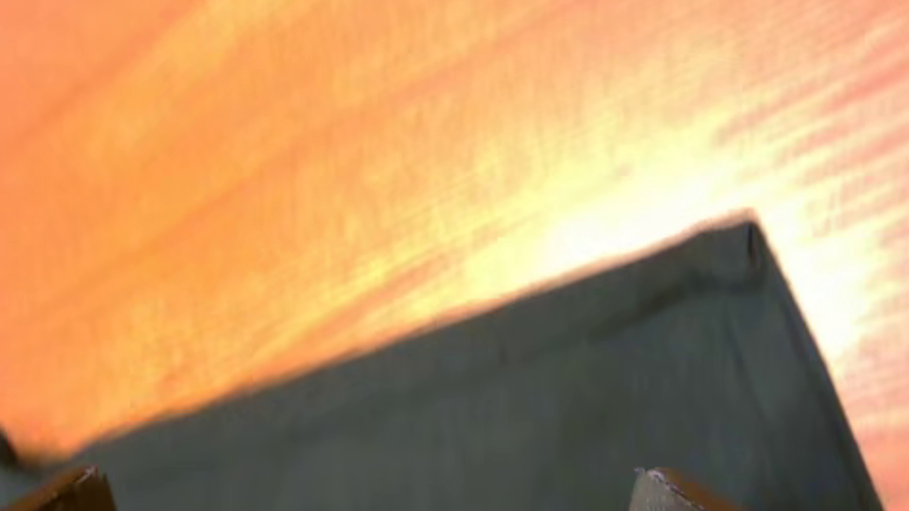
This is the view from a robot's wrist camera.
- Compute the distance from the fingertips to the black fabric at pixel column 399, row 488.
A. 367 millimeters
B. 196 millimeters
- B
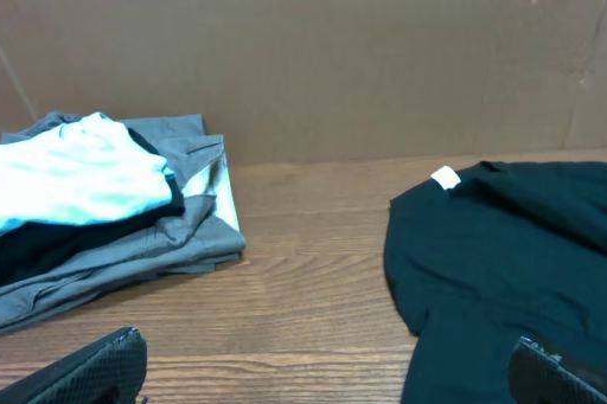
- Compute the distance from the fingertips to the black fabric at pixel column 551, row 254.
A. 365 millimeters
B. 187 millimeters
C. 95 millimeters
- A
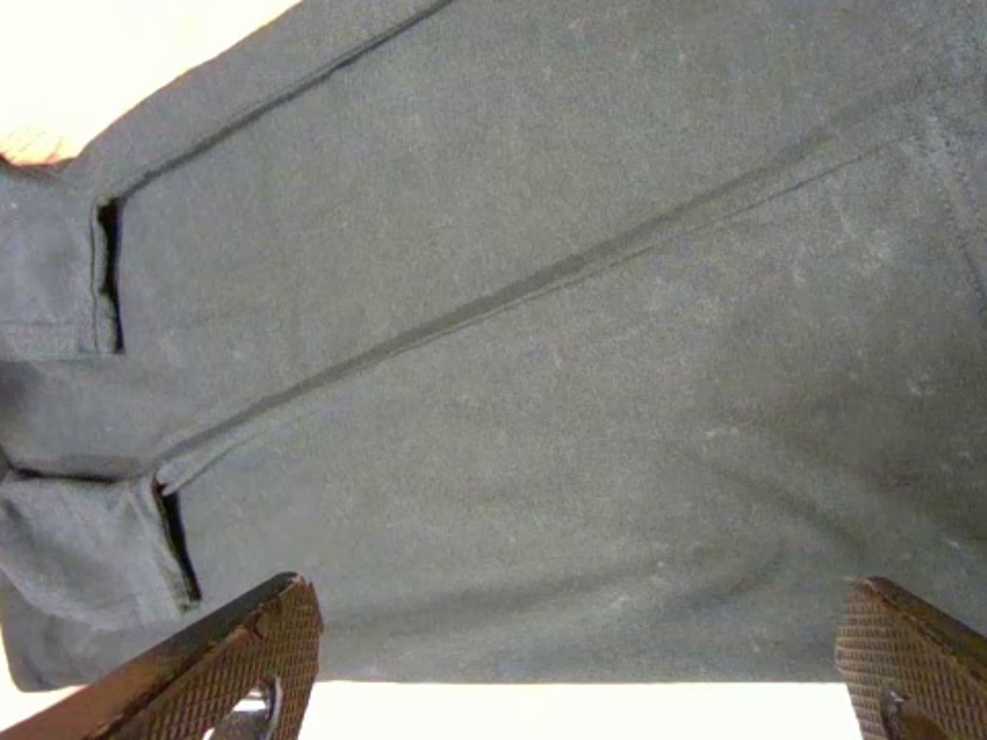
- Compute the distance from the fingertips to the black fabric at pixel column 605, row 340.
A. 89 millimeters
B. 251 millimeters
C. 421 millimeters
D. 150 millimeters
- D
